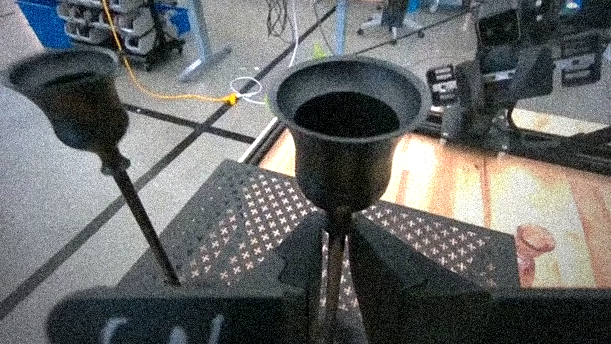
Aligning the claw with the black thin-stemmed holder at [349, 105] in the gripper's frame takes 0.002 m right and 0.043 m up.
